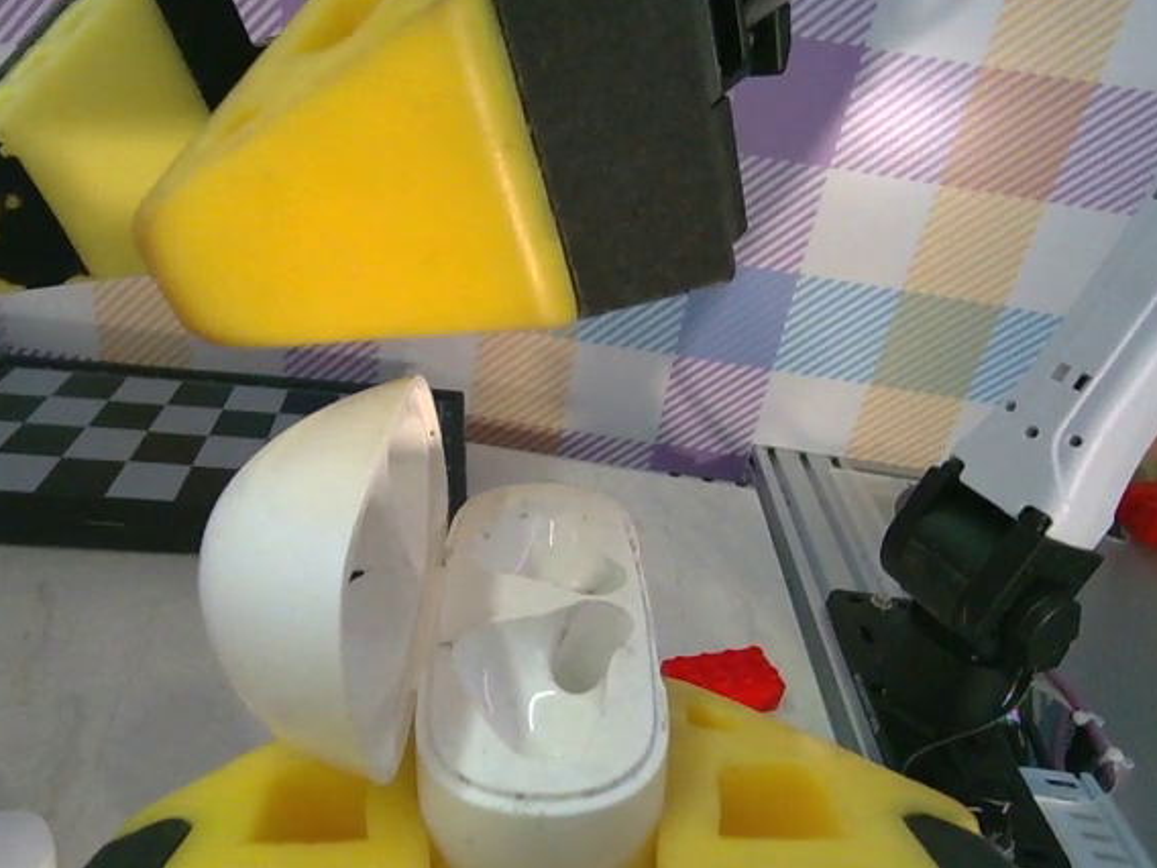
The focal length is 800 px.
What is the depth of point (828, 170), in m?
0.63
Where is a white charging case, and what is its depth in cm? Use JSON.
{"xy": [318, 651], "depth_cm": 5.6}
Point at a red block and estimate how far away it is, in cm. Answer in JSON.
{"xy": [740, 673], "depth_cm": 44.4}
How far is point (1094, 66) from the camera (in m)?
0.59
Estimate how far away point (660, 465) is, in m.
0.76
